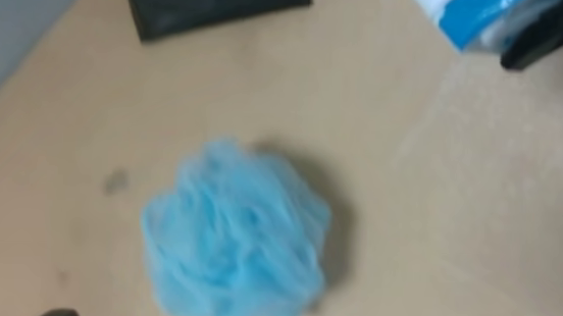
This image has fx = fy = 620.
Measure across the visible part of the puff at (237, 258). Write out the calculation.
Physical span ≈ 13.2 cm
Edges: (166, 193), (299, 315)
Span in the image = √((299 - 166)² + (315 - 193)²) = 180 px
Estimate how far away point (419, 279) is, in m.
0.501
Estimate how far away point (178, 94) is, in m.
0.567
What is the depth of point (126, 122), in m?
0.564
